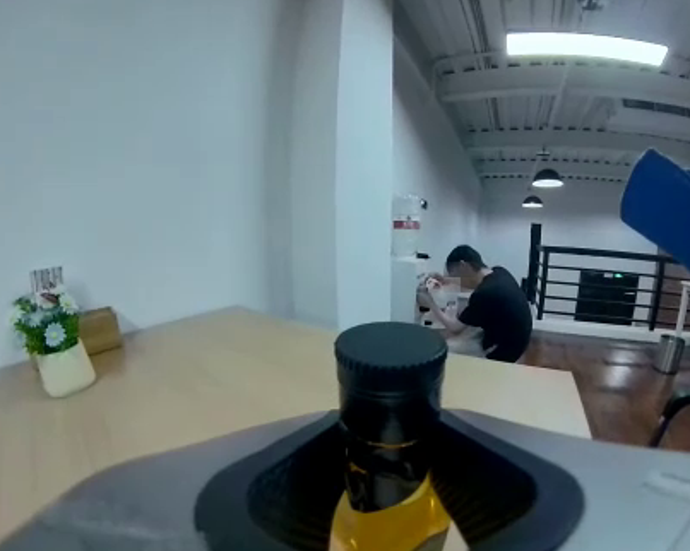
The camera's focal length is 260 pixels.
(1) depth from camera for the spot at x=184, y=165
Answer in a sentence.
Solution: Relative to the camera, the spot at x=184, y=165 sits at a depth of 28.2 inches.
(2) I want the depth gap: how far behind the spot at x=322, y=368 is the spot at x=336, y=272? Answer in a sentence.
Solution: Compared with the spot at x=322, y=368, the spot at x=336, y=272 is farther from the lens by 22.3 inches.
(3) What's the camera's distance to the spot at x=168, y=185? Answer in a sentence.
Solution: From the viewpoint of this photo, the spot at x=168, y=185 is 27.1 inches away.
(4) The spot at x=579, y=336 is further than the spot at x=303, y=115 by how much? Answer in a sentence.
Solution: The distance from the camera to the spot at x=579, y=336 exceeds that to the spot at x=303, y=115 by 44.1 inches.
(5) Taking 20 inches as the threshold, is the spot at x=547, y=420 beyond it from the camera? True or false?
Solution: False
(6) Give an estimate of the distance between the spot at x=336, y=272 and the spot at x=168, y=185. Answer in a sentence.
Solution: A straight line from the spot at x=336, y=272 to the spot at x=168, y=185 would be 25.9 inches long.
(7) If you measured straight from the spot at x=547, y=420 to the spot at x=322, y=368 with a ruler, what would you get? Answer in a sentence.
Solution: The distance from the spot at x=547, y=420 to the spot at x=322, y=368 is 14.8 inches.
